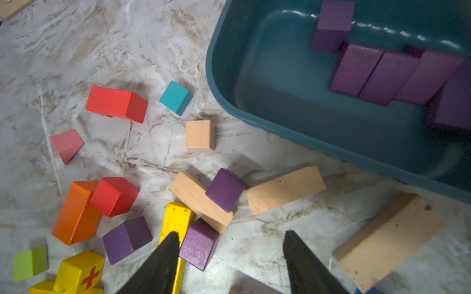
Tap the red cube seen at [115, 195] on its side nearest the matte purple wooden bar seen at [398, 64]. Does it scoot left or right as the camera sees it?
=> left
If this photo were rotated 180 degrees, which would then sit nearer the top edge, the red cube seen at [115, 195] or the matte purple wooden bar seen at [398, 64]?
=> the red cube
Packing a shelf left to right in the order shown in the photo, does the purple cube seen at [130, 236] go in after or before the matte purple wooden bar seen at [398, 64]?
=> before
Laying a cloth over one half of the frame, left or right, which half leaves the purple cube seen at [130, 236] covered?
=> left
Would a small pan to the left move the red cube seen at [115, 195] closer to the edge of the picture?
=> no
